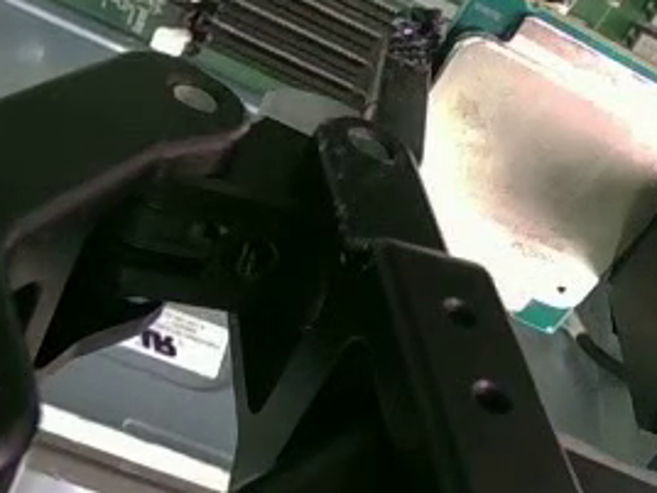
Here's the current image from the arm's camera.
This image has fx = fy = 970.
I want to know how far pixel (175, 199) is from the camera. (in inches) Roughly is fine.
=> 4 inches
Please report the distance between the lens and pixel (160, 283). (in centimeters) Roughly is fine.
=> 11 centimeters
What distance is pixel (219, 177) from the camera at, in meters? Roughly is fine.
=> 0.11 meters
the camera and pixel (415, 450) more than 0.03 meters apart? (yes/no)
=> yes
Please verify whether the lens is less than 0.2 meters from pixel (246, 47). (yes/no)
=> no
